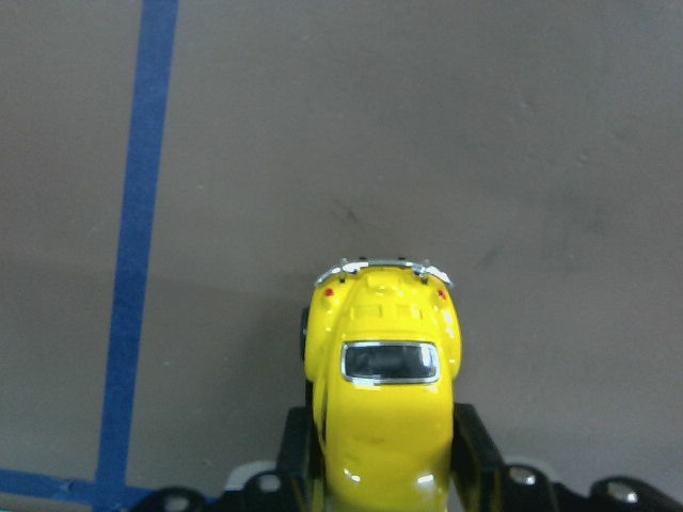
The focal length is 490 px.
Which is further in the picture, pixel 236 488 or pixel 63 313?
pixel 63 313

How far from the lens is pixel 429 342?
135 millimetres

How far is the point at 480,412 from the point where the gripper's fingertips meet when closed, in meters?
0.041

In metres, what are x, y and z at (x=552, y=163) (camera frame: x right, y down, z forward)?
(0.066, -0.029, 0.160)

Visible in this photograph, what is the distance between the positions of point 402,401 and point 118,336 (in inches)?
3.89

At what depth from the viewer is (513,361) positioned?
0.570 feet

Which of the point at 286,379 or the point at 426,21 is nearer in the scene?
the point at 426,21

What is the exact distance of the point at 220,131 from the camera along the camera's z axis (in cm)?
15.4

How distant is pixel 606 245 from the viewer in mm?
167

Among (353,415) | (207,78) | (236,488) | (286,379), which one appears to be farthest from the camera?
(286,379)

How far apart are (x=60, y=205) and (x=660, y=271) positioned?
0.200 meters

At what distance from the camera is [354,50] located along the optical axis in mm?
151

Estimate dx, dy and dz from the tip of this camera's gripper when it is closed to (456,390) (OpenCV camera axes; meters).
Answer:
(0.028, -0.011, 0.016)

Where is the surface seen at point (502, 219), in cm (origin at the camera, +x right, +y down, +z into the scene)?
(5.1, -1.1, 16.3)

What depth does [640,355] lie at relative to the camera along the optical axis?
0.576ft

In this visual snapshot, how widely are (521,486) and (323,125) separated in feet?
0.369

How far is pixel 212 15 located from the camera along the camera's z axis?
0.482ft

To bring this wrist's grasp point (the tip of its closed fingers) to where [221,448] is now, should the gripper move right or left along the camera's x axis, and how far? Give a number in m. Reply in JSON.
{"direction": "left", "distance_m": 0.056}

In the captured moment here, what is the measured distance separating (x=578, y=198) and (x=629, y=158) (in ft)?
0.067

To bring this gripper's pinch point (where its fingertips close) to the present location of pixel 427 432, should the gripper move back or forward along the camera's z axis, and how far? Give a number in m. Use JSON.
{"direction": "back", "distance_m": 0.029}

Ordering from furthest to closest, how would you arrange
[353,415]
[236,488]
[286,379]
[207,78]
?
1. [286,379]
2. [207,78]
3. [353,415]
4. [236,488]

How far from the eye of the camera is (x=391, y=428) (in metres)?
0.130

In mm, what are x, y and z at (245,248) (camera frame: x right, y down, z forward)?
(-33, -2, 162)

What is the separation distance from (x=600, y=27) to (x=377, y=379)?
0.417 ft

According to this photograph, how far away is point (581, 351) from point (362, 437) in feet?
0.299

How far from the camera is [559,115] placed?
157 mm
